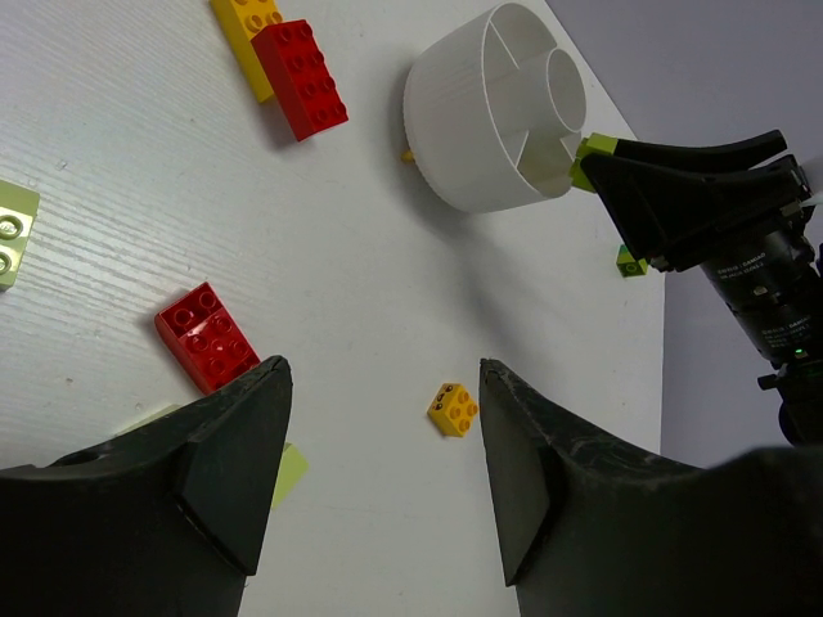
At a constant speed, which of the small orange-yellow lego at (454, 408) or the red lego at (208, 337) would the camera reach later if heading straight for it? Return JSON.
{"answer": "the small orange-yellow lego"}
If a tool must reach the small orange-yellow lego at (454, 408) from the side not facing the red lego at (208, 337), is that right or left, from the camera's view? Return JSON.
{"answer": "right"}
If a person has spotted the red lego at (208, 337), is looking rightward in the picture the right advice for finding the small orange-yellow lego at (454, 408)? Return JSON.
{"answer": "yes"}
